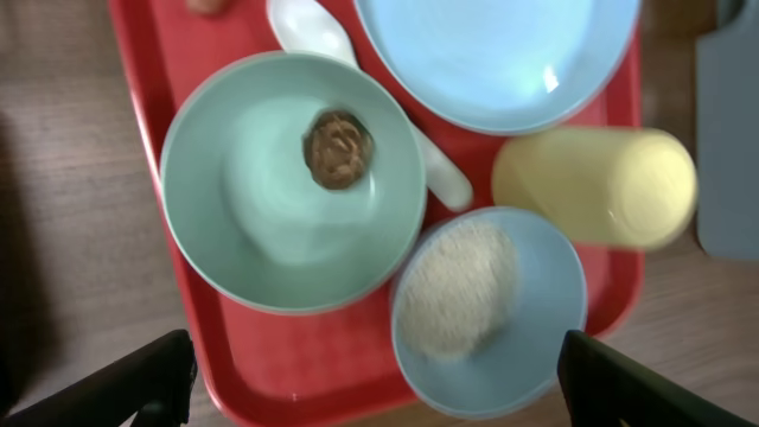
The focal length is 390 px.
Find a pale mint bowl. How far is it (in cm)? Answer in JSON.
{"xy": [293, 244], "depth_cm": 22.4}
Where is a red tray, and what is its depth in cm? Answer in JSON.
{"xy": [299, 371], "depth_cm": 23.8}
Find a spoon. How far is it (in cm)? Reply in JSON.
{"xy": [310, 31], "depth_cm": 20.3}
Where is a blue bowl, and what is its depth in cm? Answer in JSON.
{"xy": [504, 63], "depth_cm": 24.0}
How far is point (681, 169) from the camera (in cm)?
18.0
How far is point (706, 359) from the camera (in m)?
0.327
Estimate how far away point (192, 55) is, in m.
0.199
